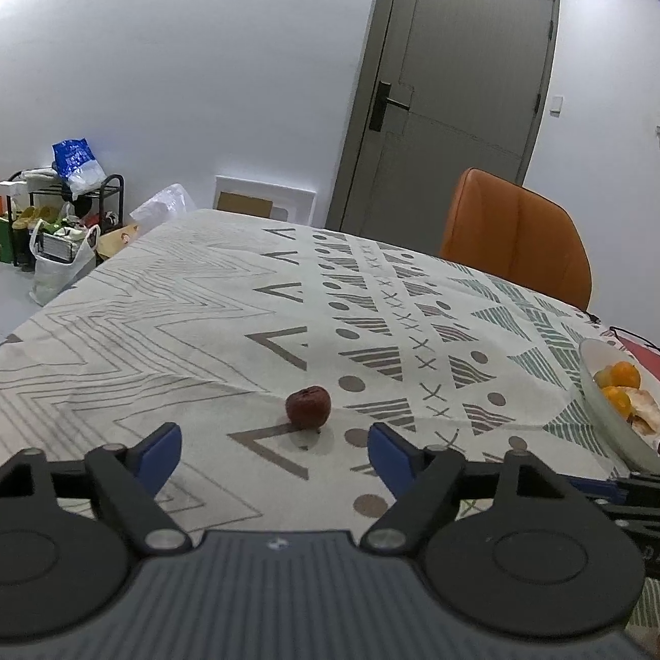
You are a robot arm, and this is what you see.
Q1. For the white plate near (597,354) to come late in a sideways sweep across the picture, which side should the sweep start on, right or left?
A1. Left.

Q2. What sign is the white plate near (597,354)'s horizontal offset from centre if rightward counts as positive, positive or negative?
A2. Positive.

